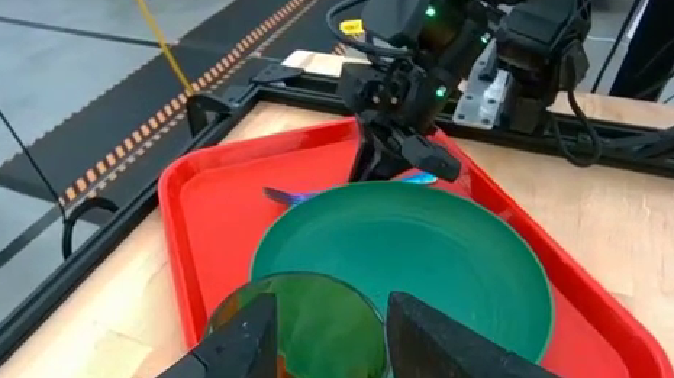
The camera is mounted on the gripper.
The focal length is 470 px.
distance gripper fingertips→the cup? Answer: 174 millimeters
